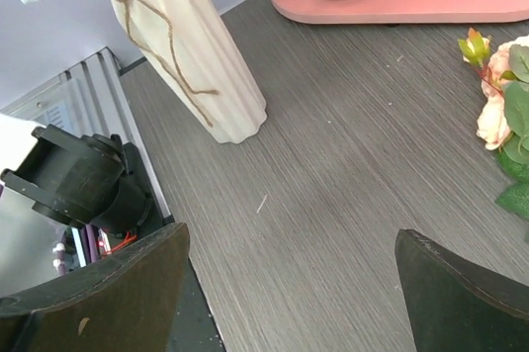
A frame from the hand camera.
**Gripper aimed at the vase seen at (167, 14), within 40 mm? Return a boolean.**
false

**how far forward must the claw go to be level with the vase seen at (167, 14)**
Approx. 219 mm.

